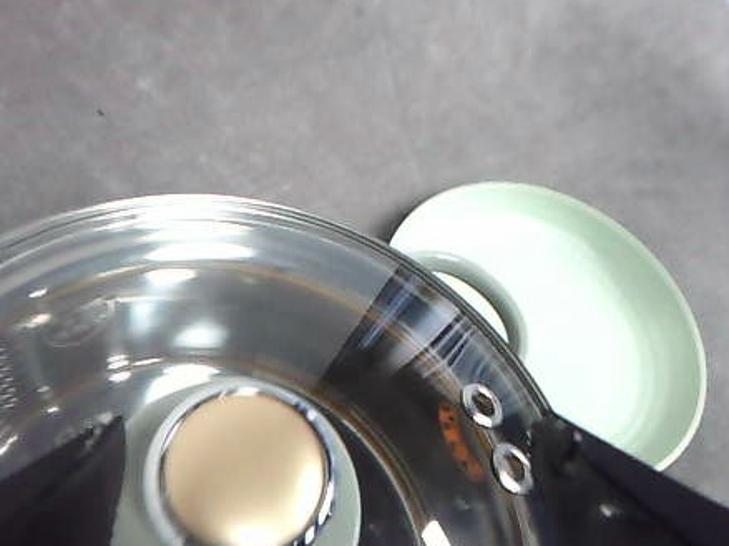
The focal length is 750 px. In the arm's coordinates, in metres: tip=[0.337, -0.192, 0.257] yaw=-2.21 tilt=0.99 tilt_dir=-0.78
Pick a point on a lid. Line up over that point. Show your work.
Lid: pixel (306, 513)
Spot straight below the gripper: (285, 533)
Gap right in the image: about 0.005 m
Gap up in the image: about 0.005 m
Image right, in the arm's axes = (cos(yaw), sin(yaw)) = (cos(-2.21), sin(-2.21)) = (-0.597, -0.803)
Image up, in the arm's axes = (-sin(yaw), cos(yaw)) = (0.803, -0.597)
Move = gap right * image right + gap up * image up = 0.005 * (-0.597, -0.803) + 0.005 * (0.803, -0.597) = (0.001, -0.007) m
Target = tip + move = (0.337, -0.192) + (0.001, -0.007) = (0.338, -0.199) m
Length of the move = sqrt(0.001^2 + (-0.007)^2) = 0.007 m
Lined up before moving (within 0.02 m)? 0.007 < 0.02, so yes
